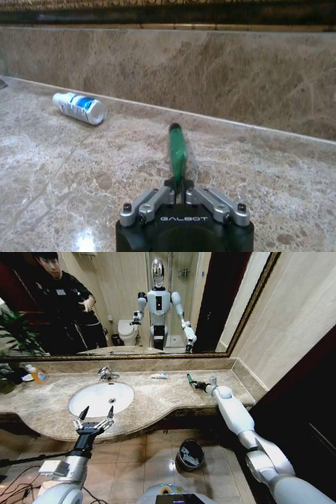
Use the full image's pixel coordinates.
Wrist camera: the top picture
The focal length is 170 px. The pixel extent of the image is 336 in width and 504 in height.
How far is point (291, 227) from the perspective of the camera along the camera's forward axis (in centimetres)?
18.4

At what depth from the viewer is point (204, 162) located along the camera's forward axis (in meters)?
0.261

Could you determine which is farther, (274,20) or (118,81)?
(118,81)

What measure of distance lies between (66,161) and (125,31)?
0.724 ft

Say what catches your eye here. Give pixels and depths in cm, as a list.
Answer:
- white-and-blue tube [79,107]: 33.6 cm
- marble counter [63,174]: 25.6 cm

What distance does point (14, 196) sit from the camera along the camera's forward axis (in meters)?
0.230

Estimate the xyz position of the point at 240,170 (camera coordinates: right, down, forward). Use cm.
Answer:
(10.1, 4.4, 24.5)

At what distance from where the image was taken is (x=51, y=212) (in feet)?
0.690

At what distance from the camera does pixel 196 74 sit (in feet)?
1.076

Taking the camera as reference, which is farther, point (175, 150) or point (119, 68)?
point (119, 68)

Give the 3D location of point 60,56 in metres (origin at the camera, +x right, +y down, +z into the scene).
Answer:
(-0.295, -0.149, 0.459)

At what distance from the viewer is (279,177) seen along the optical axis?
0.232m

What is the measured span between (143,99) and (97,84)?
0.137m

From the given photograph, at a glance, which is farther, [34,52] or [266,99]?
[34,52]

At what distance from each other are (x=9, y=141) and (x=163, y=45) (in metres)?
0.325

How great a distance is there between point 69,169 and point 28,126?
7.11 inches

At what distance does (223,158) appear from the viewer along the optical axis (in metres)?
0.264

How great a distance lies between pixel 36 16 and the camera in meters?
0.437
